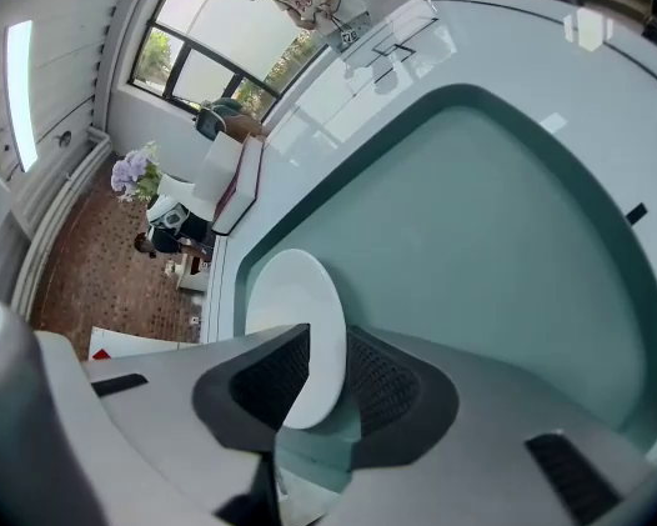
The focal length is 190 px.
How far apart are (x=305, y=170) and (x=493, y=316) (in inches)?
9.85

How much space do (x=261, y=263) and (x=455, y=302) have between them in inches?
9.22

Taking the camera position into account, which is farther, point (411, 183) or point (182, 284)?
point (182, 284)

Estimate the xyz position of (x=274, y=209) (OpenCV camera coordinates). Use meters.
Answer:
(-0.085, -0.082, 0.279)

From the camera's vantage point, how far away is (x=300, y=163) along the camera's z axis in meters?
0.254

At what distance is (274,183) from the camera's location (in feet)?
1.003

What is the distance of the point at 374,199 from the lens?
14.1 cm

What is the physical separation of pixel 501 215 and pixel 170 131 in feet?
11.491

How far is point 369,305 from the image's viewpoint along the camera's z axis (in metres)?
0.128

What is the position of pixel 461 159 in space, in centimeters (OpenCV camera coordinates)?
(8.6, -6.4, 9.5)

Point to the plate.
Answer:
[295, 310]

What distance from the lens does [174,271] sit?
2.033m

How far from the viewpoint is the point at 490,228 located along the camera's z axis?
0.266 ft

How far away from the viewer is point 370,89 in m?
0.176

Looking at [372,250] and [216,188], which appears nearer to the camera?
[372,250]

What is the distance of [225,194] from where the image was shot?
1.208 ft

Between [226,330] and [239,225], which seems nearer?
[226,330]

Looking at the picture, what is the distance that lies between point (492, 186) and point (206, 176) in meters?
0.454
